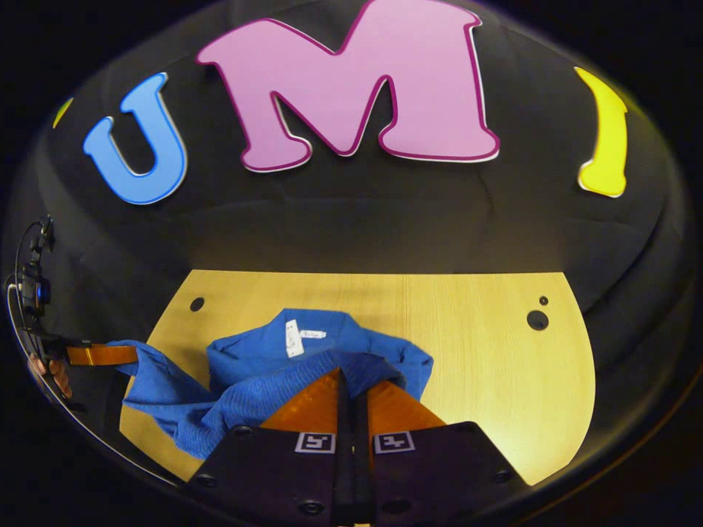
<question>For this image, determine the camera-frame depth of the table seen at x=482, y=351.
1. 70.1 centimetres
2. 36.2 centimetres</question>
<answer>2. 36.2 centimetres</answer>
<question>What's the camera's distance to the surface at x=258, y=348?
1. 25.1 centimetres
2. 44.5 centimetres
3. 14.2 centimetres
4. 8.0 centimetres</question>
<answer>2. 44.5 centimetres</answer>
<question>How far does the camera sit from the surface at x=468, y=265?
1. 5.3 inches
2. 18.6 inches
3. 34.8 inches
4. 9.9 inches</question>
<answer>2. 18.6 inches</answer>
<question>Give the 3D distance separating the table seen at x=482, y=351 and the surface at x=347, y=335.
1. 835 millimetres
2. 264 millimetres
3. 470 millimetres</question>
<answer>2. 264 millimetres</answer>
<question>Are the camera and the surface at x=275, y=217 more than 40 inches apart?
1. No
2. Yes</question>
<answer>1. No</answer>
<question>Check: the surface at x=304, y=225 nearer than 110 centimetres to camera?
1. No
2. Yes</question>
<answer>2. Yes</answer>
